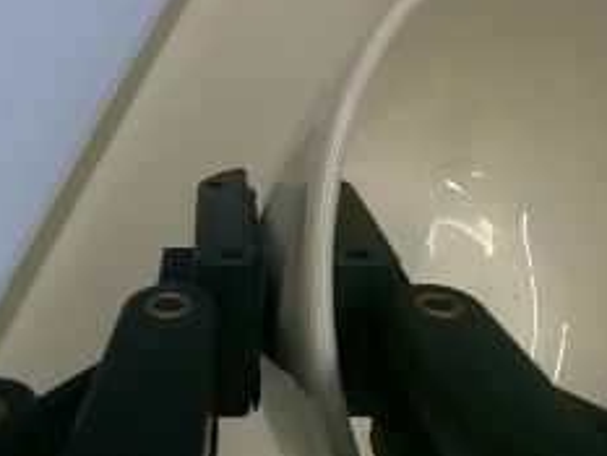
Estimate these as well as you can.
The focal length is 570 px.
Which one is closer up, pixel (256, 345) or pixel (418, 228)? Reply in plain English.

Pixel (256, 345) is nearer the lens.

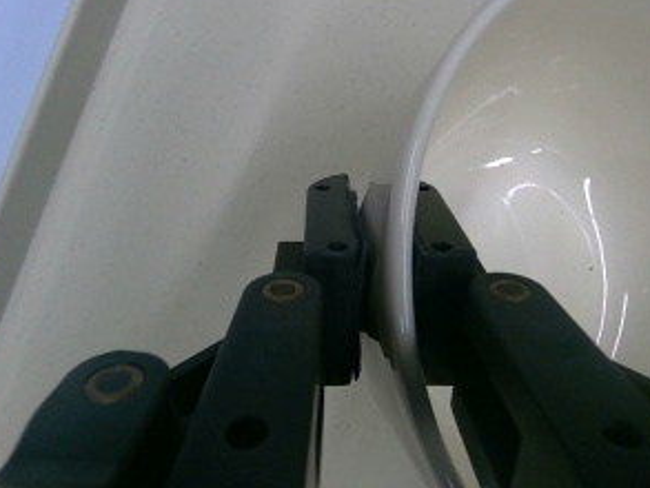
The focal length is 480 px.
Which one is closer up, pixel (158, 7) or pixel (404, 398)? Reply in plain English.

Pixel (404, 398) is nearer the lens.

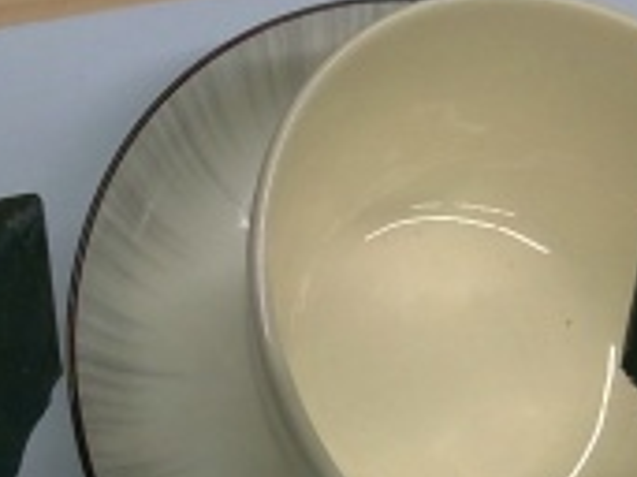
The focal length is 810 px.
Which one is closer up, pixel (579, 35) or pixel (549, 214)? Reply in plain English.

Pixel (579, 35) is nearer the lens.

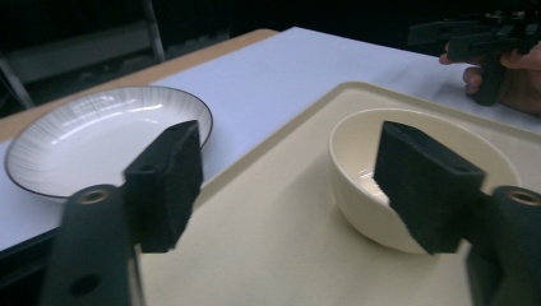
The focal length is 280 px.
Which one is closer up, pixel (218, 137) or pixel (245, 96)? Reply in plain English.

Pixel (218, 137) is nearer the lens.

